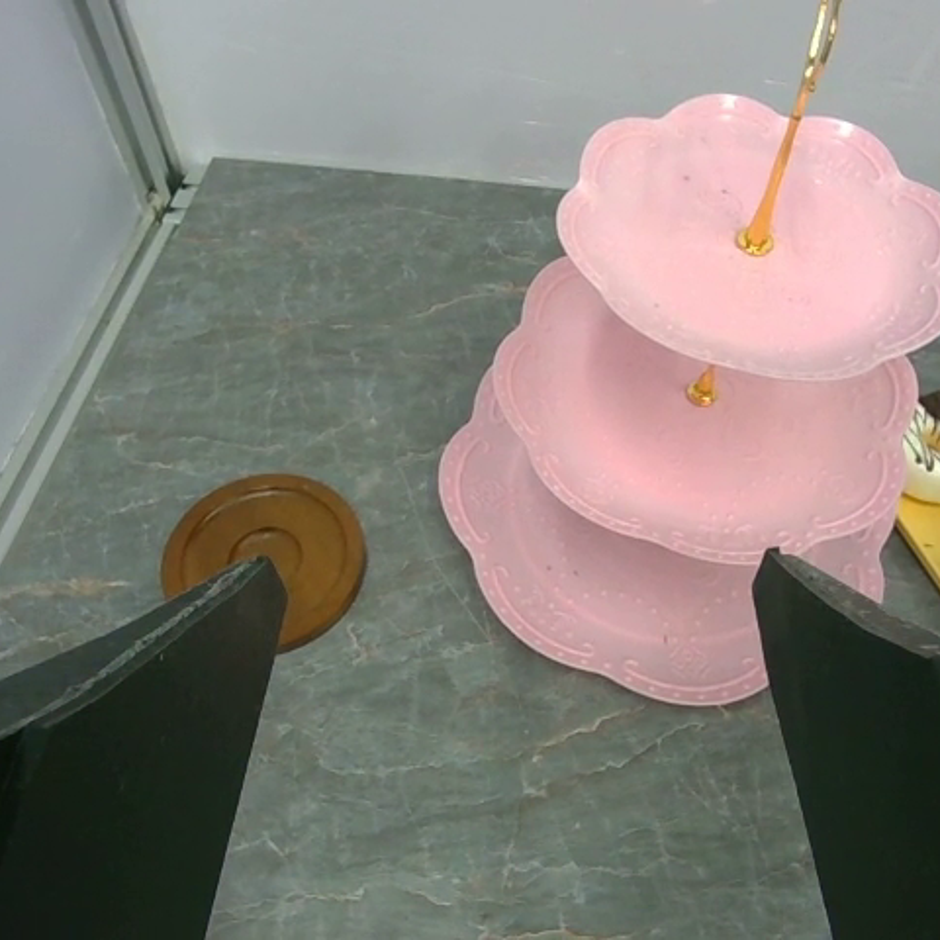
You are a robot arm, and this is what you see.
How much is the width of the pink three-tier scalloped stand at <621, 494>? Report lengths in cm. Around 19.5 centimetres.
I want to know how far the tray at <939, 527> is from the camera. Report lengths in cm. Around 50.1 centimetres.
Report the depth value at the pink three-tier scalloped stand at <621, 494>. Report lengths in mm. Around 380 millimetres.
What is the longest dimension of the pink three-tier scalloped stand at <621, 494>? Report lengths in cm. Around 28.0 centimetres.
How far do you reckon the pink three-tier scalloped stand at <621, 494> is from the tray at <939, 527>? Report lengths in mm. Around 237 millimetres.
